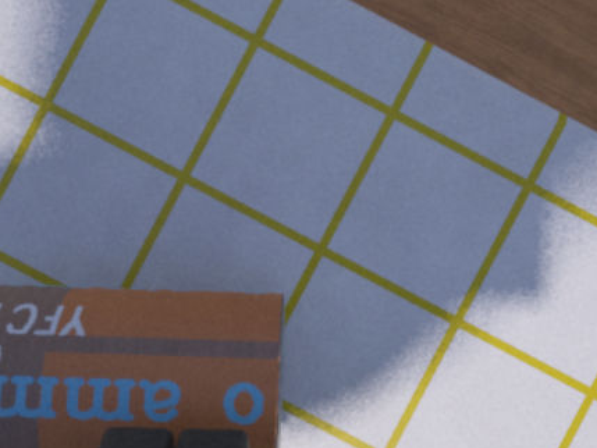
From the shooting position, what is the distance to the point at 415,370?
0.469 feet

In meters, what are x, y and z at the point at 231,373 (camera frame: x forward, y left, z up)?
(0.111, 0.010, -0.021)

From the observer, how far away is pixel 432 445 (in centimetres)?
14.3

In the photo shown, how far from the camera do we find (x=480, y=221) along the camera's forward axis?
0.469ft

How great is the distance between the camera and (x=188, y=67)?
0.469ft

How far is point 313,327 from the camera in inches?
5.63

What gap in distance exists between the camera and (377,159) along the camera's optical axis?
0.469ft

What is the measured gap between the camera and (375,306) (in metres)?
0.143

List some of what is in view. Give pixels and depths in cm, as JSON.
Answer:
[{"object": "battery", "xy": [56, 381], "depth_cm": 11.1}]

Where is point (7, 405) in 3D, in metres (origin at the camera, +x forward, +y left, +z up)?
(0.110, 0.041, -0.026)

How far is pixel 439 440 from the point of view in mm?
143
